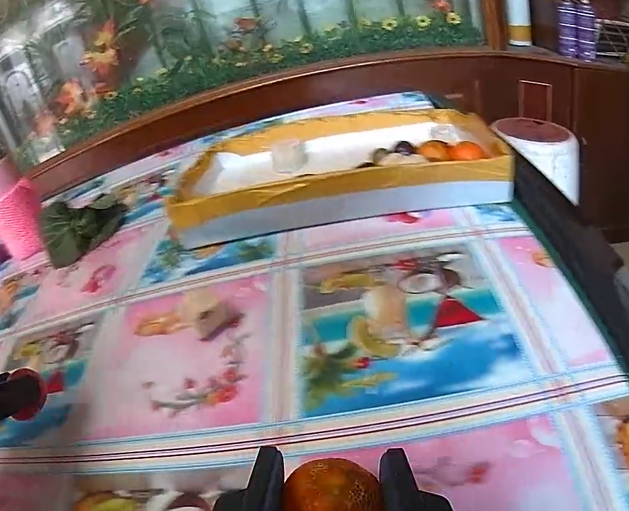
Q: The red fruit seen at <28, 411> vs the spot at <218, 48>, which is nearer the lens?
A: the red fruit seen at <28, 411>
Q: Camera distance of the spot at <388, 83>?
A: 122.6cm
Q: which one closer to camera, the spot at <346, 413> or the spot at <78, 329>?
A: the spot at <346, 413>
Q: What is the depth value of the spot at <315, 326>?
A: 25.4cm
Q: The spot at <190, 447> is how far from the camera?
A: 19.8cm
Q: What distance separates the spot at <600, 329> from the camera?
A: 20.2cm
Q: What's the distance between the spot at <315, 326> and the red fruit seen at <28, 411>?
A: 18.6cm
